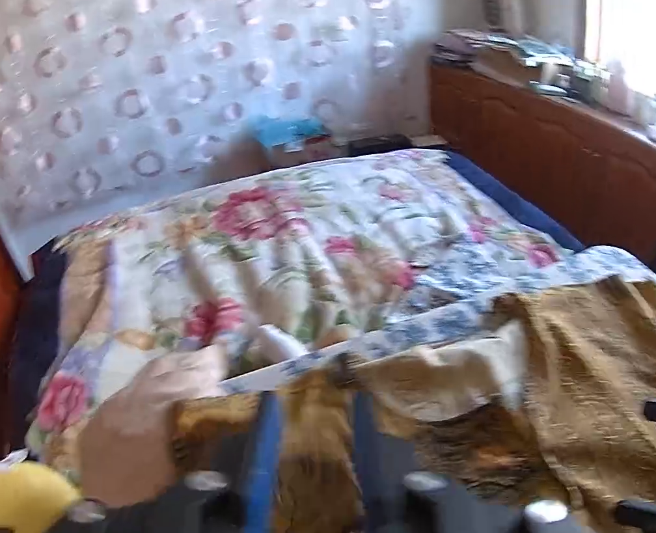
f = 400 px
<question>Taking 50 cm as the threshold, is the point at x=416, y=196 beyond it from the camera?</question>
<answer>Yes</answer>
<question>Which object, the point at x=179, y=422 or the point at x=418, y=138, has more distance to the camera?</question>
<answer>The point at x=418, y=138</answer>
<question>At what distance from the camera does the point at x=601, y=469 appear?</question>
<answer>Approx. 23.8 cm</answer>
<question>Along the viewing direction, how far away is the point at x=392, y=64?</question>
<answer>Approx. 191.7 cm</answer>
